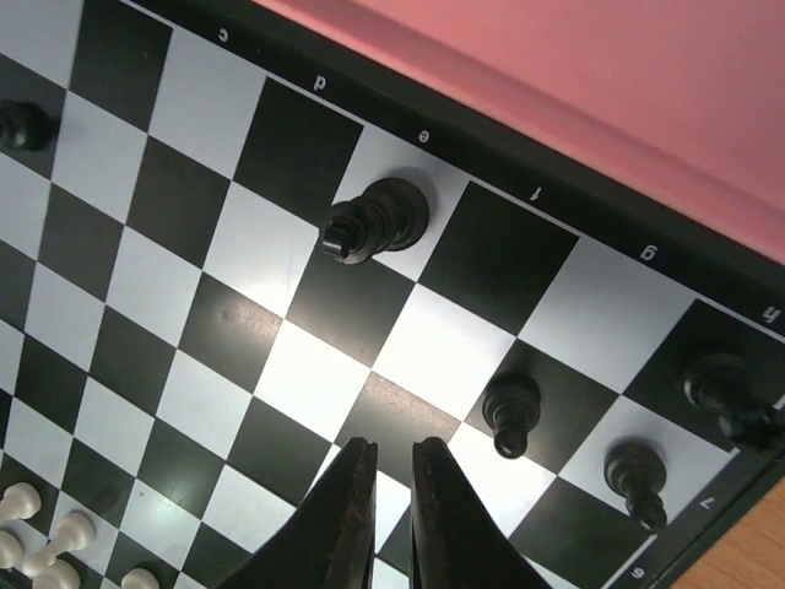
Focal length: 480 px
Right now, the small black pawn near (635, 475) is 71 millimeters from the gripper tips.
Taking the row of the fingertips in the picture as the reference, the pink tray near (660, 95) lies above it.
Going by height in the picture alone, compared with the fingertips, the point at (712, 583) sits lower.
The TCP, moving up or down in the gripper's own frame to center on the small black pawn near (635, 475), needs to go 25 millimeters down.
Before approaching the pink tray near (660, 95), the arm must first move 65 millimeters to the right and 65 millimeters up.
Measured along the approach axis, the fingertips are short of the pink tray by 60 millimeters.
